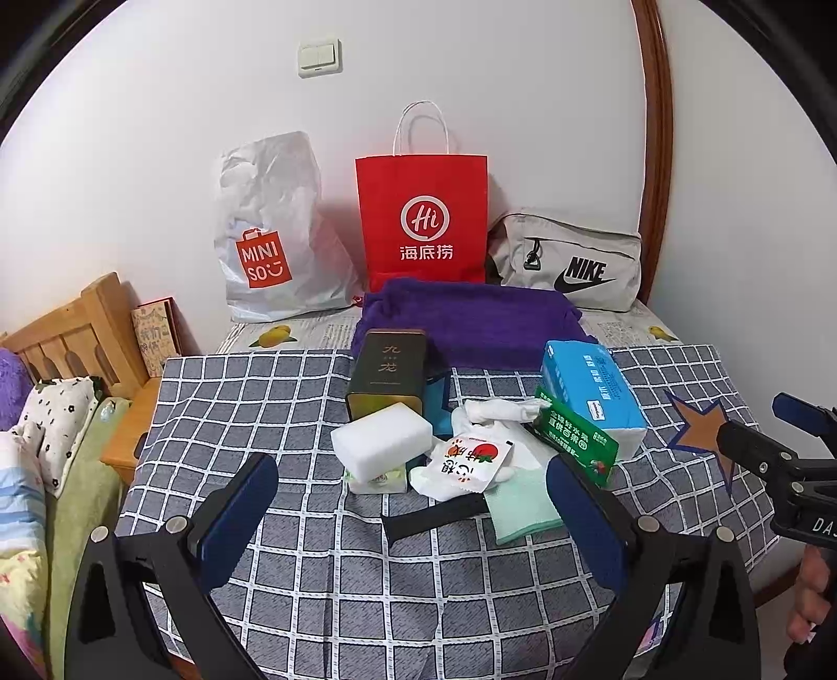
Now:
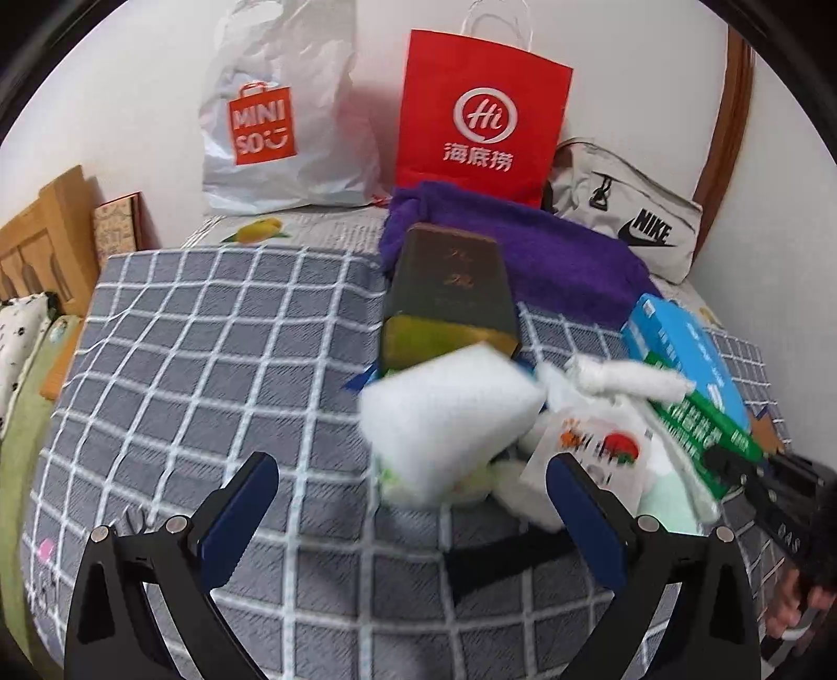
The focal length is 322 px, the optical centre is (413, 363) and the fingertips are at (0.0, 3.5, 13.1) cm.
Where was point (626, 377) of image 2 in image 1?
[495, 410]
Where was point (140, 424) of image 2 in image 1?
[214, 465]
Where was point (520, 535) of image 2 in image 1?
[430, 507]
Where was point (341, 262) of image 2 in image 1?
[330, 359]
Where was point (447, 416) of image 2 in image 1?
[371, 442]
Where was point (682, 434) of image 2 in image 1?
[564, 440]
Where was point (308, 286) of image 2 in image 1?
[310, 377]
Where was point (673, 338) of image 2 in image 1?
[564, 372]
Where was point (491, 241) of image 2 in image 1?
[418, 332]
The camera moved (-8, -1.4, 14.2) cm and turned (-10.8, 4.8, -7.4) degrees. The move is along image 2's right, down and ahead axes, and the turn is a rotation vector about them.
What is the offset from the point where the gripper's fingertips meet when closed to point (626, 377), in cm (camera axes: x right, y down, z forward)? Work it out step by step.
Same point in image 1: (495, 410)
Lens distortion: too large to triangulate
Depth: about 16.4 cm
Right of the camera: about 12.9 cm
Down from the camera: about 0.8 cm
Offset = (right, down, depth) - fingertips = (12.9, 0.8, 16.4) - (0.0, 3.5, 13.1) = (12.9, -2.7, 3.3) cm
Between the fingers? no
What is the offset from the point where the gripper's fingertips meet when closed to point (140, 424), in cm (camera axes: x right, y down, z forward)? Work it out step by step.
Same point in image 1: (214, 465)
Lens distortion: too large to triangulate
Depth: about 15.4 cm
Right of the camera: about -18.2 cm
Down from the camera: about 4.0 cm
Offset = (right, down, depth) - fingertips = (-18.2, 4.0, 15.4) - (0.0, 3.5, 13.1) = (-18.2, 0.5, 2.3) cm
Between the fingers? no
